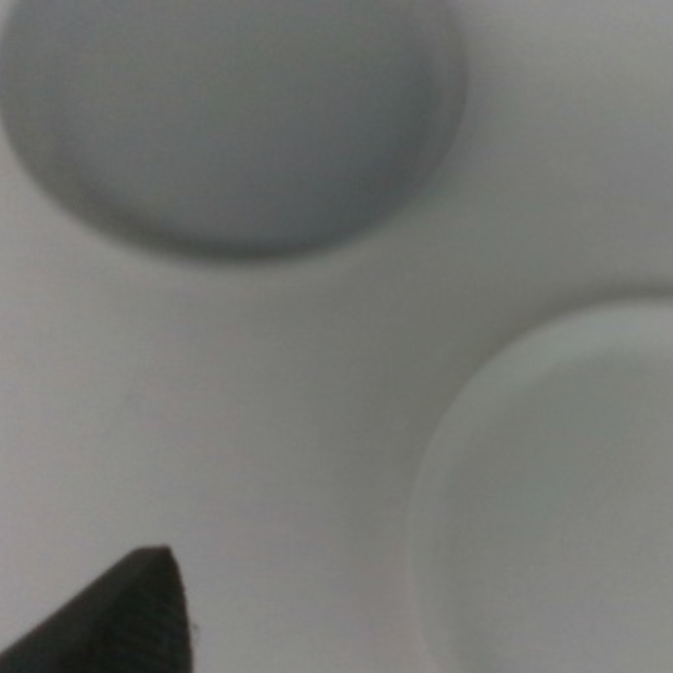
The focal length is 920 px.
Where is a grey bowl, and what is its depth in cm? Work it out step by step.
Location: (228, 112)
Edges: (7, 130), (454, 130)
Size in the image = 454 - 7 = 447 px
True size ≈ 18.1 cm
Depth = focal length · true size / size in the image = 920 · 18.1 / 447 = 37.3 cm
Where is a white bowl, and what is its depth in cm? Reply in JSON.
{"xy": [669, 507], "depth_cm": 34.6}
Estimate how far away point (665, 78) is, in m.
0.416
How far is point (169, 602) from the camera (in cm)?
11.0
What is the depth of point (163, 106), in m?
0.387
